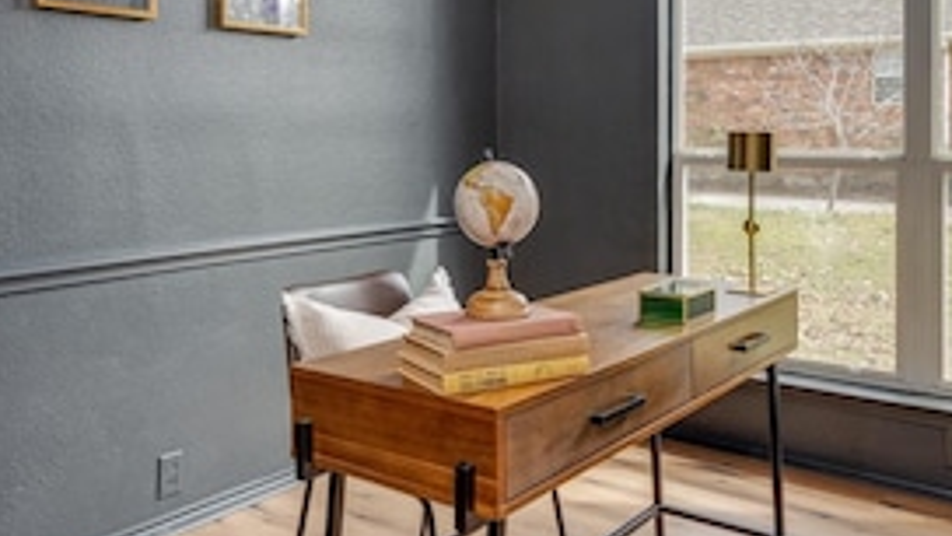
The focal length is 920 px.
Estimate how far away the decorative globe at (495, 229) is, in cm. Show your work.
Edges: (492, 156), (492, 320)
Real size ~ 29.5 cm
Apparent size = 320 - 156 = 164 px
Distance from the camera = focal length * real size / apparent size = 920 * 29.5 / 164 = 165.5 cm
